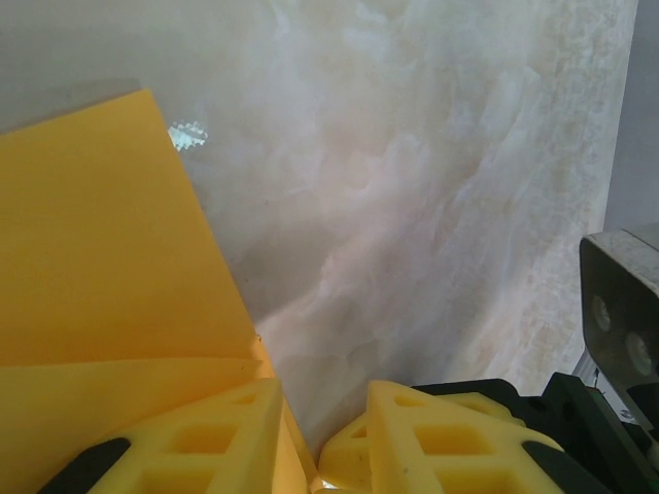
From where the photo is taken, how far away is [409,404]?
0.256 feet

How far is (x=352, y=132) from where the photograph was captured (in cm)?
11.7

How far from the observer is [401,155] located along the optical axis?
0.137 m

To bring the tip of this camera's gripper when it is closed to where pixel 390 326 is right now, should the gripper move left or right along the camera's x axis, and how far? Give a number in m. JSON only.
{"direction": "right", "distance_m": 0.025}

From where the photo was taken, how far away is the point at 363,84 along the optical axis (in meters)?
0.117

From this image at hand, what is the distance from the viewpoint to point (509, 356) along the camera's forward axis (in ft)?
0.875

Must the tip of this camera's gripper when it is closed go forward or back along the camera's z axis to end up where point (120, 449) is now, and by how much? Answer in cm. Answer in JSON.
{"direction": "back", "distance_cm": 3.3}

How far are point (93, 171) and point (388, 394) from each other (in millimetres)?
69

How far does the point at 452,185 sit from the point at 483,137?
31mm

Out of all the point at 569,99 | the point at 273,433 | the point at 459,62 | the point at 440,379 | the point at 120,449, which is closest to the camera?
the point at 120,449

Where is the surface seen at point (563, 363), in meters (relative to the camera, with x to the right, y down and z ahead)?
(0.241, 0.114, 0.402)

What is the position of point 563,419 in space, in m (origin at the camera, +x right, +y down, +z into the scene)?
(0.069, 0.049, 0.115)

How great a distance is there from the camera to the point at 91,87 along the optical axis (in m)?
0.069

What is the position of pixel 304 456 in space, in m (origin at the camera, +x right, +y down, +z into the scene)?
(-0.006, 0.064, 0.126)

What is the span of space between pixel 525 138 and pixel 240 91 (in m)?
0.178

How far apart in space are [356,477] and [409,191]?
3.72 inches

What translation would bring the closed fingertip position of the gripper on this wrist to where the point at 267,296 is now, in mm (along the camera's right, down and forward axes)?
(-15, -22, 13)

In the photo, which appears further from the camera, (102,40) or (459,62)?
(459,62)

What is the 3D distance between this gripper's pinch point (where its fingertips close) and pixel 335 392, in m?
0.045

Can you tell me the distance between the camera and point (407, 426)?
6.8cm

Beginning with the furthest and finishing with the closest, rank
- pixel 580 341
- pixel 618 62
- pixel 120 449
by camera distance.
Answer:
1. pixel 580 341
2. pixel 618 62
3. pixel 120 449

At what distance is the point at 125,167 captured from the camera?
0.074 m

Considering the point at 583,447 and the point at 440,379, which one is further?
the point at 440,379

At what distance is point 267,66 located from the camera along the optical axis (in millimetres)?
93

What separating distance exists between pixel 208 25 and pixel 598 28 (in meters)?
0.295

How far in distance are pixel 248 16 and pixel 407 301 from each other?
0.111 meters

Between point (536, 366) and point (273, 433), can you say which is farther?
point (536, 366)
